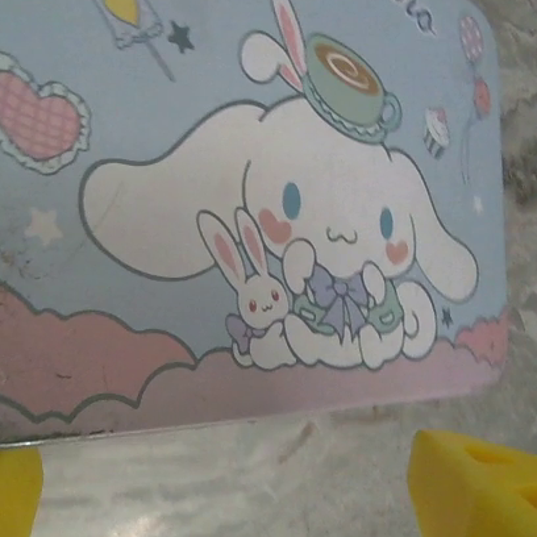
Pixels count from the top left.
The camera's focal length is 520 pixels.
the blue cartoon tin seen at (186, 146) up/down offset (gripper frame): up: 49 mm
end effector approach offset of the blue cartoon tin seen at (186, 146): 28 mm
